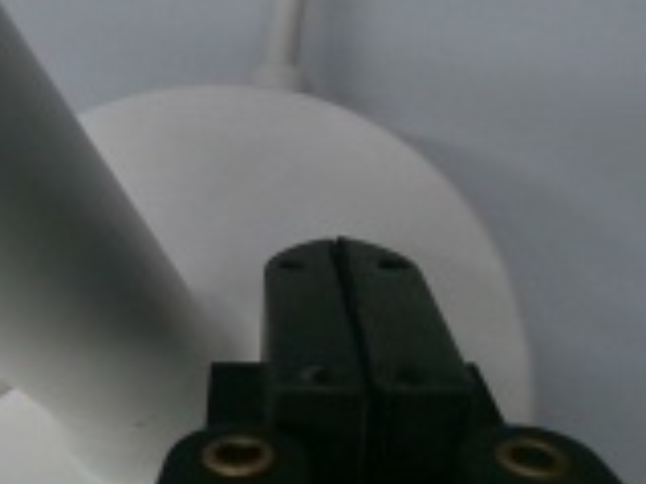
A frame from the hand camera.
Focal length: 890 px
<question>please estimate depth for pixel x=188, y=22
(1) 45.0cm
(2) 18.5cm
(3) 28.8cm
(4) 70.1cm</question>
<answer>2</answer>
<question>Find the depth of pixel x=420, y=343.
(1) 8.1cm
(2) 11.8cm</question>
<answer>1</answer>
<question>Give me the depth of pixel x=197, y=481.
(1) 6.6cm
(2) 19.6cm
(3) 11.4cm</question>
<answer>1</answer>
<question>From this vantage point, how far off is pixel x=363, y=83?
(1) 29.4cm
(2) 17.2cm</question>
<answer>2</answer>
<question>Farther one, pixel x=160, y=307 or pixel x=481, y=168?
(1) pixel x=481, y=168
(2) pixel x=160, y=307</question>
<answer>1</answer>
